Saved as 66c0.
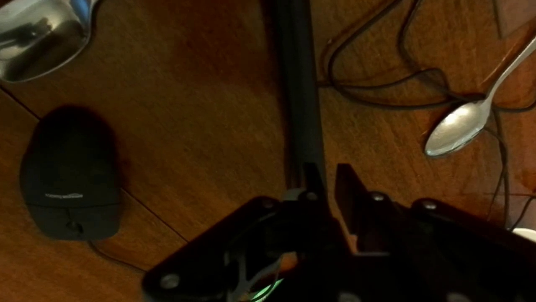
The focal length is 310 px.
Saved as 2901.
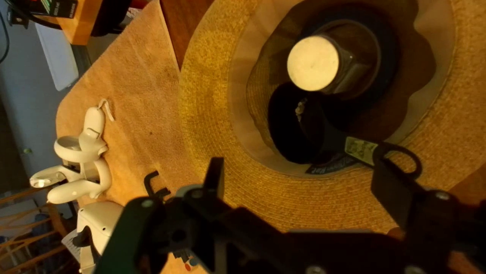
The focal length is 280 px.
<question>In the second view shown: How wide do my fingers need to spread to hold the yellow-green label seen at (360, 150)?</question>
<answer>The real width of the yellow-green label seen at (360, 150) is roughly 1.5 centimeters.</answer>
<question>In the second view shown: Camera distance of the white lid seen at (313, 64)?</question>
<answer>The scene depth at the white lid seen at (313, 64) is 22.0 centimeters.</answer>
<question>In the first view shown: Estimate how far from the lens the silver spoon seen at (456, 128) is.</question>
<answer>The silver spoon seen at (456, 128) is at a depth of 28.0 centimeters.</answer>
